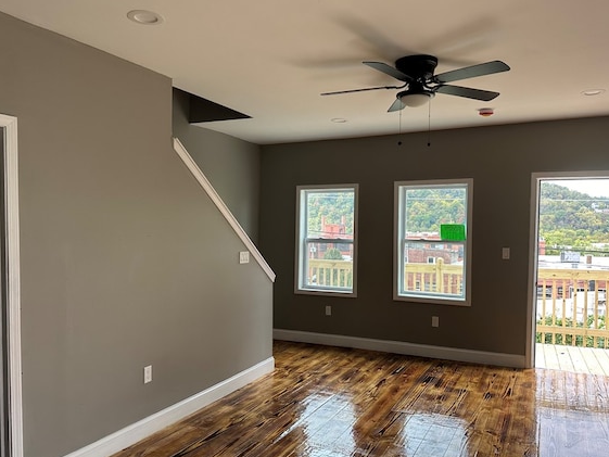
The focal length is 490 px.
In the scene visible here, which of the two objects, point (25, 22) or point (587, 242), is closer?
point (25, 22)

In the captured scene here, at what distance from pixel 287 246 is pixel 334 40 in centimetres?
380

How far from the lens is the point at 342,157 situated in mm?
6029

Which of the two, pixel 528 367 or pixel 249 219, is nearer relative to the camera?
pixel 528 367

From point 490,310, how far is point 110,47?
436 centimetres

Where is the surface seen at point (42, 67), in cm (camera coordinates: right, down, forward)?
(-143, -88, 273)

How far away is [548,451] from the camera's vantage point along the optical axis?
3.13 m

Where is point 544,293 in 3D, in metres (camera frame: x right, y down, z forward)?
(3.15, 0.86, 6.29)

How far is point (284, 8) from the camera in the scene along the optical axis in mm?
2434

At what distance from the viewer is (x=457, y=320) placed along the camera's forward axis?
17.7 feet

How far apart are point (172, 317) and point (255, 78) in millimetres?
1877

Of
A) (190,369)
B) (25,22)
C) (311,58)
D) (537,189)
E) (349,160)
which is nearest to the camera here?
(25,22)

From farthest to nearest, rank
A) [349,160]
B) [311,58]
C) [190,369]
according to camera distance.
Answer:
[349,160] > [190,369] > [311,58]

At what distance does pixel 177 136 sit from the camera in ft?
16.5

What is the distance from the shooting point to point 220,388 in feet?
13.7

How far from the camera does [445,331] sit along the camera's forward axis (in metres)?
5.45

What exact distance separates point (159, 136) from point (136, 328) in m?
1.35

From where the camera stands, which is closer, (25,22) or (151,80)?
(25,22)

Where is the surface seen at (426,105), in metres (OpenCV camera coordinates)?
(1.09, -1.10, 4.36)

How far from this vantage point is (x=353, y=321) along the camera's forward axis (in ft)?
19.6

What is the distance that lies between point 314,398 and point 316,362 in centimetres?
117

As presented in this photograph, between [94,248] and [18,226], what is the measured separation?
51 cm

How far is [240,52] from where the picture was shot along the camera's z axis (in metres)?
3.09
